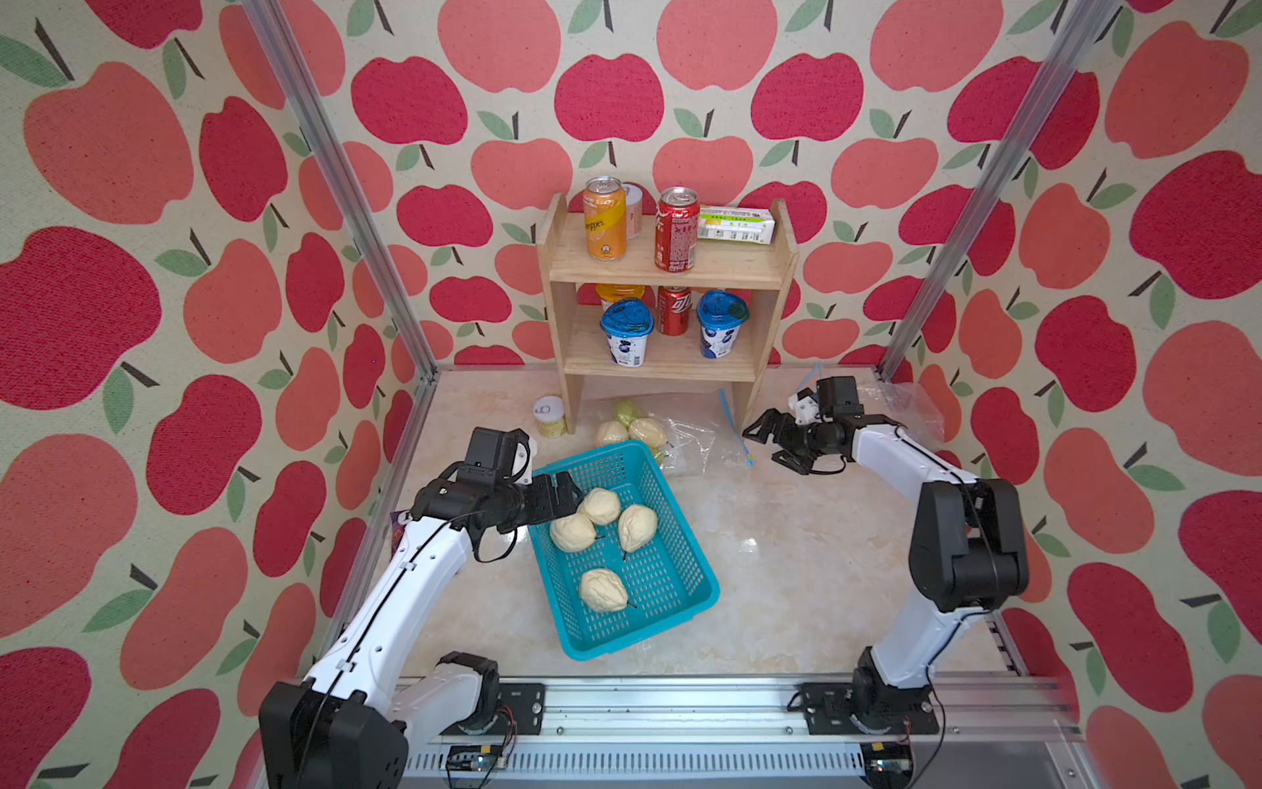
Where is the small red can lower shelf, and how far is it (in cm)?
(672, 304), 92.2 cm
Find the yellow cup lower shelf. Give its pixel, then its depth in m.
(608, 294), 0.932 m
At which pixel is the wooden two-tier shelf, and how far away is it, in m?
(676, 359), 0.955 m
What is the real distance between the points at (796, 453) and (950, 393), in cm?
42.9
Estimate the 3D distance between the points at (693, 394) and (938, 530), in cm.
72.6
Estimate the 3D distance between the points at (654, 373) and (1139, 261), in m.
0.706
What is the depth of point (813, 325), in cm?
117.8
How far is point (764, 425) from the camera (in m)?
0.869
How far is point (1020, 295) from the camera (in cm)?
84.4
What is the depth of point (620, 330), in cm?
87.1
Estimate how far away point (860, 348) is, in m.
1.233
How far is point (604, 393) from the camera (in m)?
1.183
